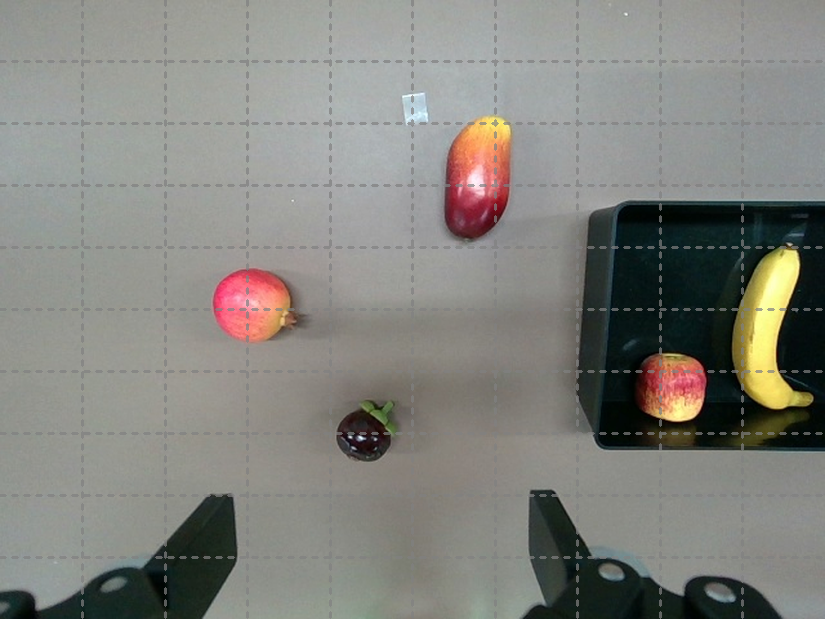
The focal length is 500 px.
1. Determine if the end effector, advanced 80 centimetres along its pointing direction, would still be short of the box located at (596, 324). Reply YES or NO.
NO
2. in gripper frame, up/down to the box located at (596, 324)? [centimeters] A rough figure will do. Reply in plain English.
Jog 2 centimetres up.
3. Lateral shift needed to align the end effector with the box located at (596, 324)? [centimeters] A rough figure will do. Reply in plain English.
My estimate is 19 centimetres right.
